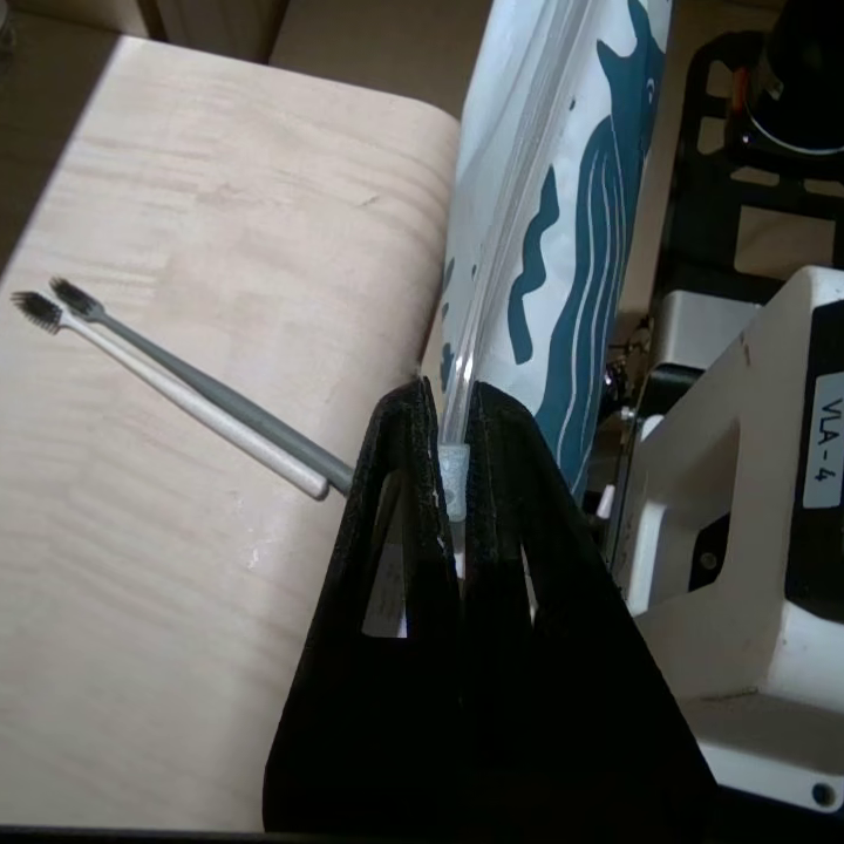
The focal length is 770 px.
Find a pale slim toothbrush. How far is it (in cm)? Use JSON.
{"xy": [45, 314], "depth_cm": 36.2}
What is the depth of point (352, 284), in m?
0.38
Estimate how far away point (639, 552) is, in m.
0.40
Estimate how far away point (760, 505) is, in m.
0.23
